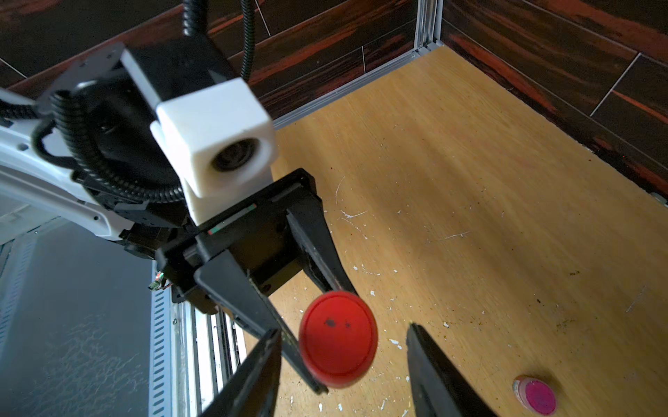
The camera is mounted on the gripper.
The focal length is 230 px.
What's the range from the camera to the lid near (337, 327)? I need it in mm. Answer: 98 millimeters
